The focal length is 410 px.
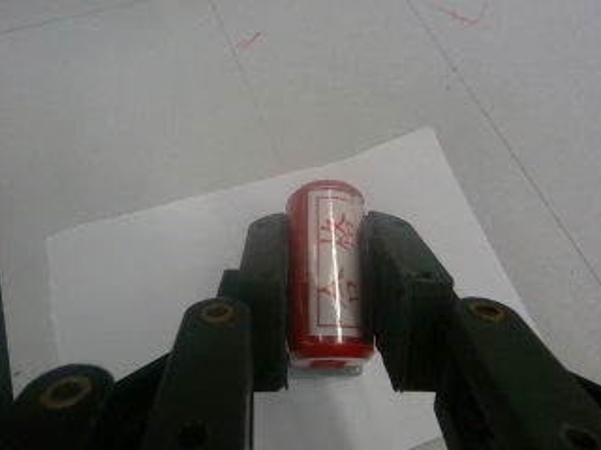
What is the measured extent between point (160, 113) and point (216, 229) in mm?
58

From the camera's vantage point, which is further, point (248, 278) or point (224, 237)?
point (224, 237)

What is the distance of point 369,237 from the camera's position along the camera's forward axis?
0.320ft

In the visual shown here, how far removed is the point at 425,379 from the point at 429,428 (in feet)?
0.199

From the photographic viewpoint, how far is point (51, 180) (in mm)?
151

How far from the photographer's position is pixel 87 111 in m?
0.164

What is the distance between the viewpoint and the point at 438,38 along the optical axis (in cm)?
19.3

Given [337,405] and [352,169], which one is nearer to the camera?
[337,405]

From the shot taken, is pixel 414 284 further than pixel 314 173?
No

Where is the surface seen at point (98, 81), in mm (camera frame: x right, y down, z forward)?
(-86, -61, 170)

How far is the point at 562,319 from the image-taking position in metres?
0.143

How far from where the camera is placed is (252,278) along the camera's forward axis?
0.077 meters

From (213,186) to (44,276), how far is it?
66 mm

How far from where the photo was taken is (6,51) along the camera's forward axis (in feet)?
0.569

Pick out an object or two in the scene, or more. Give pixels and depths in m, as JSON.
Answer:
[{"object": "red stamp", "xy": [325, 272], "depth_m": 0.091}, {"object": "paper", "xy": [166, 254], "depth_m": 0.142}]

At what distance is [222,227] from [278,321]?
7.7cm

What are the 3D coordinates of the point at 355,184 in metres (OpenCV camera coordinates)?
(0.021, -0.015, 0.157)

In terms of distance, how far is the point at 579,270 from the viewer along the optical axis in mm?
151
